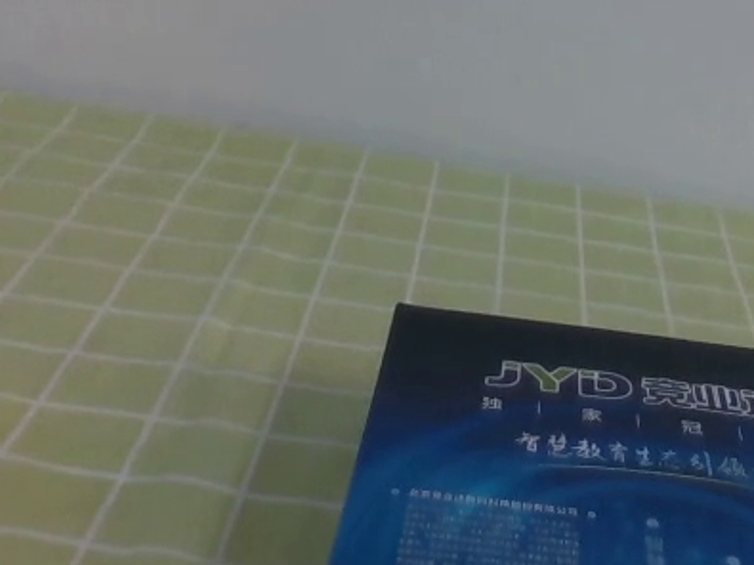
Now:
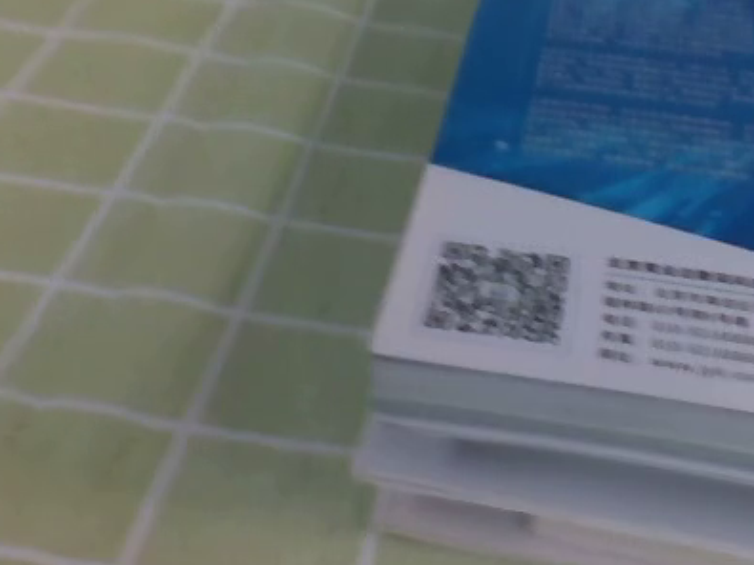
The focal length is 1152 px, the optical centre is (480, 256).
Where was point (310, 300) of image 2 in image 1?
out of view
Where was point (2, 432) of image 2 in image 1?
out of view
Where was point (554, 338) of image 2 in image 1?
out of view
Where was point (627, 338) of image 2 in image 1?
out of view
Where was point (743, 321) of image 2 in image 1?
out of view
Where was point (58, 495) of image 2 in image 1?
out of view
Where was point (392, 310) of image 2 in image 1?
out of view
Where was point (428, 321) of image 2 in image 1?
out of view
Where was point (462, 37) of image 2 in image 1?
[333, 507]
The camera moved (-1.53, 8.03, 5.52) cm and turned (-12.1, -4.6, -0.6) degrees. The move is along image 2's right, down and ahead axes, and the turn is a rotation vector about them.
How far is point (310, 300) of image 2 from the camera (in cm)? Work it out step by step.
Match in image 1: out of view, so can't triangulate
Estimated depth ≈ 30.6 cm
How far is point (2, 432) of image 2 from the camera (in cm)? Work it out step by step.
Match in image 1: out of view, so can't triangulate
Estimated depth ≈ 26.4 cm
